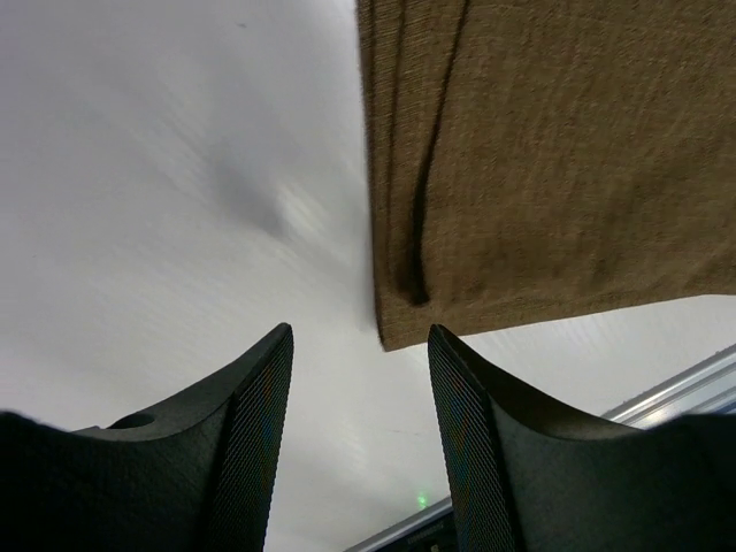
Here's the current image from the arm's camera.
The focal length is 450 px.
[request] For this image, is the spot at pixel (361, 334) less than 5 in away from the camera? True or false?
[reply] false
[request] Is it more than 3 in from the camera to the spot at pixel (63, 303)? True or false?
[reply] true
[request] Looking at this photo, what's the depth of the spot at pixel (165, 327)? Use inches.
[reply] 7.3 in
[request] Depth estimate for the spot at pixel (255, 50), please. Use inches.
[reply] 5.1 in
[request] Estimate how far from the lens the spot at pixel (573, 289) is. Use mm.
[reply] 205 mm
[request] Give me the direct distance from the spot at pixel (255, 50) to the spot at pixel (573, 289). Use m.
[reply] 0.163 m
